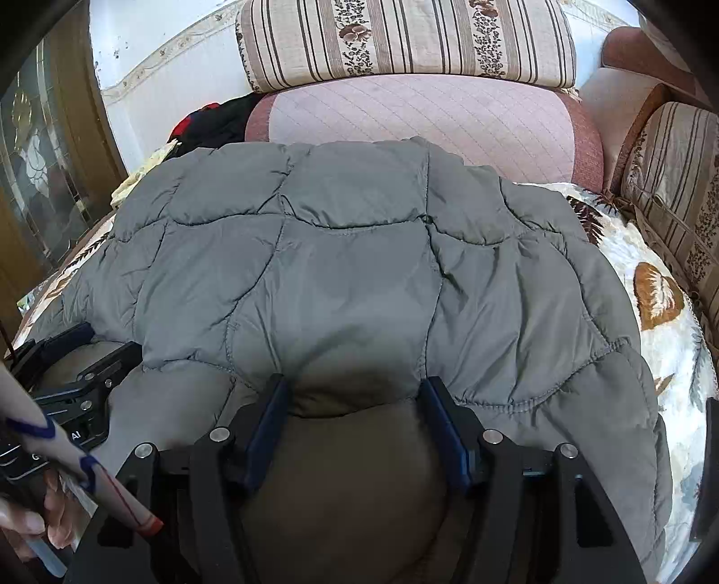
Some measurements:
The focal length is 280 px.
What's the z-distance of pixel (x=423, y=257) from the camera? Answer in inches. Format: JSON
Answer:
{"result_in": 5.1}
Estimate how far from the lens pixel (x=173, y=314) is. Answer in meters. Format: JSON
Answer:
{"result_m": 0.125}
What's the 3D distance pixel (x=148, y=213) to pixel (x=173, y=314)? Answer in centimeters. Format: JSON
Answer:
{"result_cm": 11.5}
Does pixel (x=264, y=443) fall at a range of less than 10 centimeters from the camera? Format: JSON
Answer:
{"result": true}
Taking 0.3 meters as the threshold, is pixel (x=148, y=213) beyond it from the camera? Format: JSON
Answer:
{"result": false}
